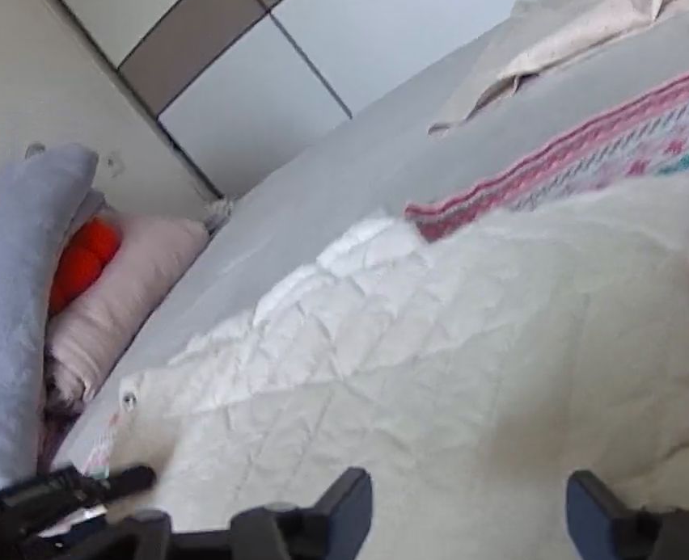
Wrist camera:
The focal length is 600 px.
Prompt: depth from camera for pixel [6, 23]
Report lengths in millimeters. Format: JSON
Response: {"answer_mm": 2061}

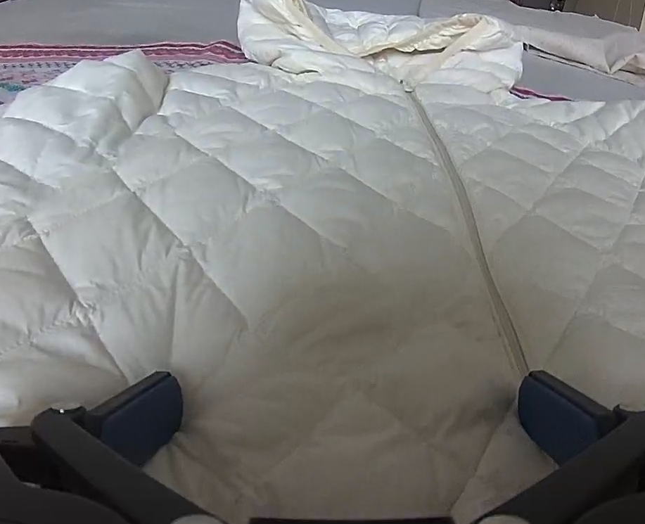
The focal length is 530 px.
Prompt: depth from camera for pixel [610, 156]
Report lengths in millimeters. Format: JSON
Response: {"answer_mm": 300}

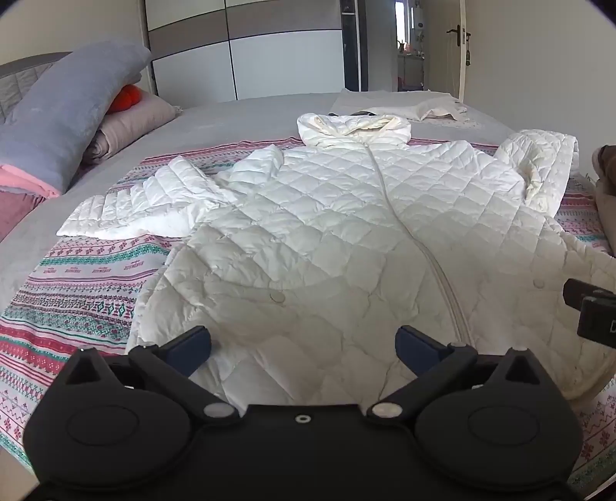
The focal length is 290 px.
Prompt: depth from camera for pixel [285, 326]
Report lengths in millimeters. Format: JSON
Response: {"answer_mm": 196}

